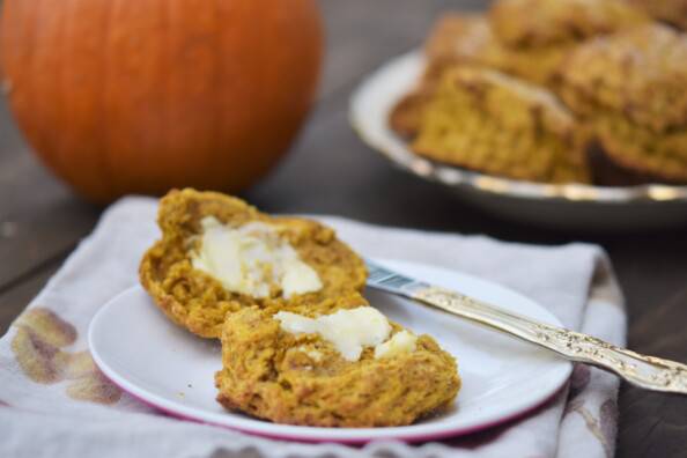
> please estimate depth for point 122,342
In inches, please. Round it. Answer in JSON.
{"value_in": 21}
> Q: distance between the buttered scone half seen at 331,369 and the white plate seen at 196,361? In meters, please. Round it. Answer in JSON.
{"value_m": 0.06}
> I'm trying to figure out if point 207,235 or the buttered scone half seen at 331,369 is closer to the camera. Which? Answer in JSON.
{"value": "buttered scone half seen at 331,369"}
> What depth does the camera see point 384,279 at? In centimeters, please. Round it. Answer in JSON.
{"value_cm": 59}
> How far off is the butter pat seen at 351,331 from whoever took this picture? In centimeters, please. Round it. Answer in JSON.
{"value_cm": 52}
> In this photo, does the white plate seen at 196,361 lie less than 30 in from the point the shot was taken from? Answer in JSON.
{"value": true}
